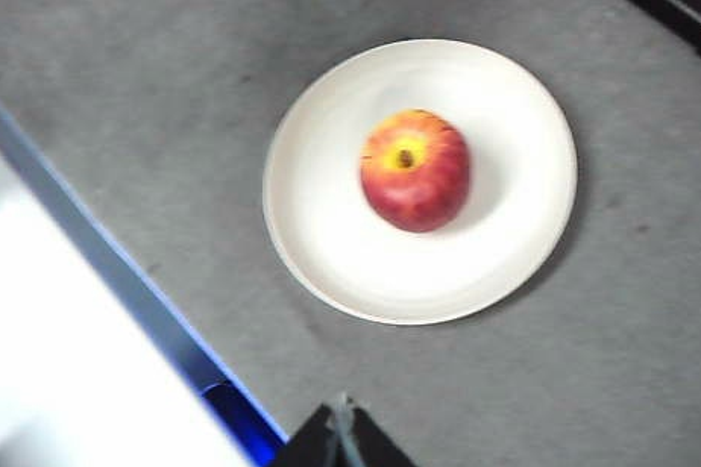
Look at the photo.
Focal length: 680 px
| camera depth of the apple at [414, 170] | 40.5cm |
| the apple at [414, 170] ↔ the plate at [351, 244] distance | 7.8cm |
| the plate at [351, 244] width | 20.5cm |
